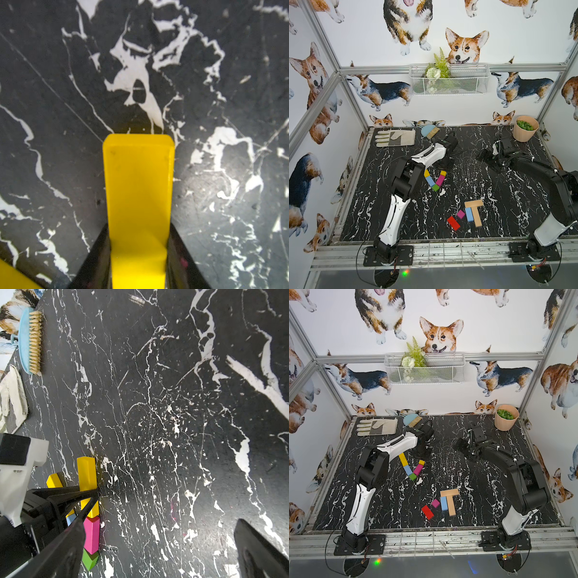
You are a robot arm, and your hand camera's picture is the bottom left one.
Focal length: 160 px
### Would you say the yellow stub @ [92, 512] is less than 10 inches from the gripper's fingertips?
a: No
b: Yes
b: Yes

